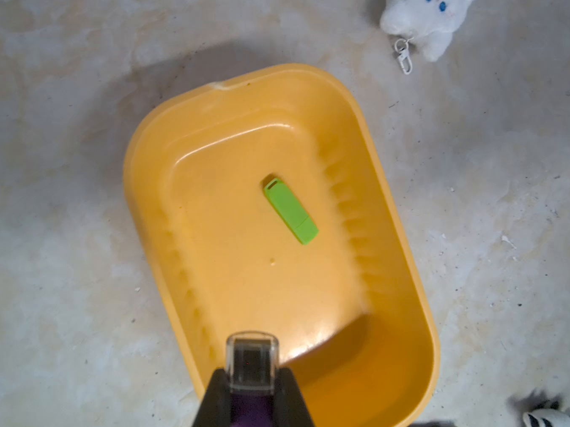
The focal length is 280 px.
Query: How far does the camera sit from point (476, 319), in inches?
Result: 11.4 inches
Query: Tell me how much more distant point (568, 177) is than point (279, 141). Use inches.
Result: 3.0 inches
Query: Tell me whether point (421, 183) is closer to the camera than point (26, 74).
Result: no
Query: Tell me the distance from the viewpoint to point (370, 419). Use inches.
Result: 8.2 inches
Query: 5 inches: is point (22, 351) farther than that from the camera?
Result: yes
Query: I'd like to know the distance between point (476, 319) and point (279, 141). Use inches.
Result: 9.8 inches
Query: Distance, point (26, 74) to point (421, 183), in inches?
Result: 13.7 inches
